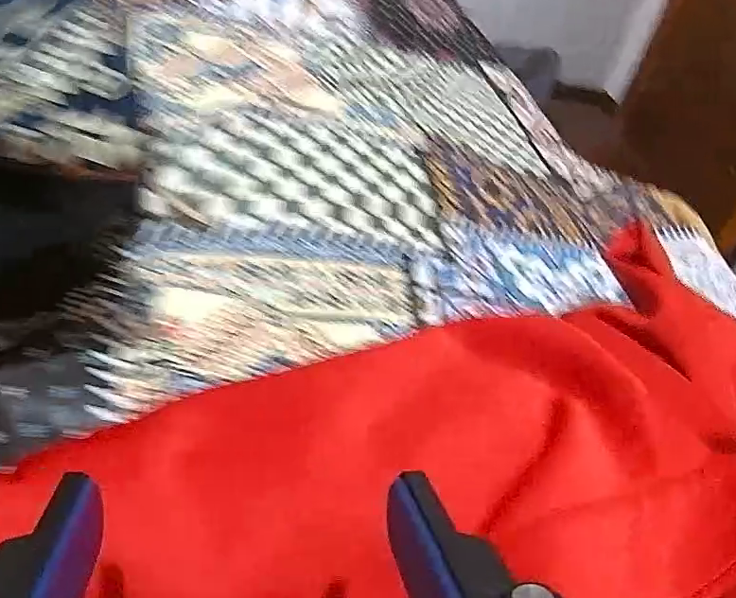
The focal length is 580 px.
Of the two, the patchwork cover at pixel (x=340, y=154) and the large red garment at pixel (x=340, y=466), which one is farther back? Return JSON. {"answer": "patchwork cover"}
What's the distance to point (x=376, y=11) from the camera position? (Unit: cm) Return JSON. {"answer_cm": 64.3}
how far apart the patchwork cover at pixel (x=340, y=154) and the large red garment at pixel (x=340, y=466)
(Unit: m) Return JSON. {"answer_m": 0.250}
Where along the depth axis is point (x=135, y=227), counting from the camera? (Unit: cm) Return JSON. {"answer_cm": 30.4}
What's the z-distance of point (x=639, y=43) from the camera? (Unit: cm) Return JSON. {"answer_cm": 195.1}
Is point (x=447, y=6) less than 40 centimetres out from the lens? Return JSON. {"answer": false}
